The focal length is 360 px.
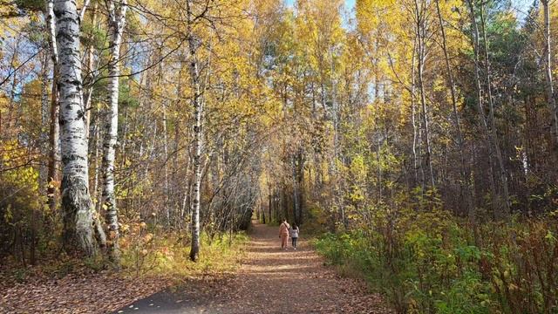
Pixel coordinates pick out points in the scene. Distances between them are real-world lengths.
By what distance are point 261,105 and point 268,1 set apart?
9.13 m

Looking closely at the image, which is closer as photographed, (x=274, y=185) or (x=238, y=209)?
(x=238, y=209)

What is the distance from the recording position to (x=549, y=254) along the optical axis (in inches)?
161

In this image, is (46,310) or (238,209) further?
(238,209)

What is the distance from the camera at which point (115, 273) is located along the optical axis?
6.93 m

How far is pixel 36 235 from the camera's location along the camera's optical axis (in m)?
7.70

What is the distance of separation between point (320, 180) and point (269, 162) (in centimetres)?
428

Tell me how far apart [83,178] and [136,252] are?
2424 mm

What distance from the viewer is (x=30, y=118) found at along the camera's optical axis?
2477 centimetres

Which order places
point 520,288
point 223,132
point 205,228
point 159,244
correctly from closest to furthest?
point 520,288 < point 159,244 < point 223,132 < point 205,228

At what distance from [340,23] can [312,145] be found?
22.8ft

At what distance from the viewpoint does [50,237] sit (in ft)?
26.2

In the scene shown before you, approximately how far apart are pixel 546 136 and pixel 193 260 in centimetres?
1276

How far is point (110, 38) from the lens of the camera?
11.6 m

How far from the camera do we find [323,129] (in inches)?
682

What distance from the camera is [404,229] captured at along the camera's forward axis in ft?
29.5

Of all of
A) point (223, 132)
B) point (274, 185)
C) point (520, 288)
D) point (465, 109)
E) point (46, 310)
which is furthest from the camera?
point (274, 185)

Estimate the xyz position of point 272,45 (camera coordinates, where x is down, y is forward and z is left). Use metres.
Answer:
(-6.61, 21.39, 0.39)

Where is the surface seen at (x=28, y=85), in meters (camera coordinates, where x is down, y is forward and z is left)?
(-4.27, 21.59, 15.05)

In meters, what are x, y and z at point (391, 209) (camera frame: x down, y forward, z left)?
(1.56, 10.63, -3.34)

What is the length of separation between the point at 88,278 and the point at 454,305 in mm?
5981

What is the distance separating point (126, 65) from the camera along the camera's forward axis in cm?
1611

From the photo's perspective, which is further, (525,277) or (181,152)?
(181,152)
